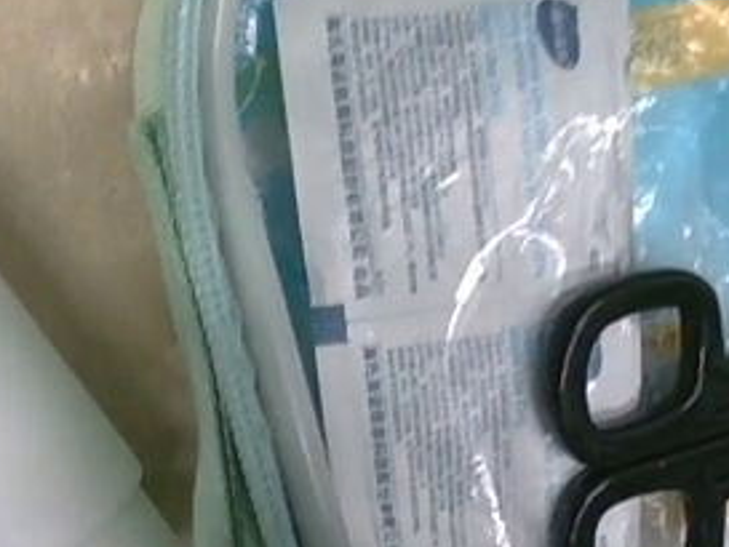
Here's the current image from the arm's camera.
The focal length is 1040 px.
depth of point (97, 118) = 18.3 centimetres
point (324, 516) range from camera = 11.2 centimetres
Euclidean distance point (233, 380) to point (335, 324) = 5.3 centimetres
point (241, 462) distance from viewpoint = 11.0 centimetres
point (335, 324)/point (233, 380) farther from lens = Point (335, 324)
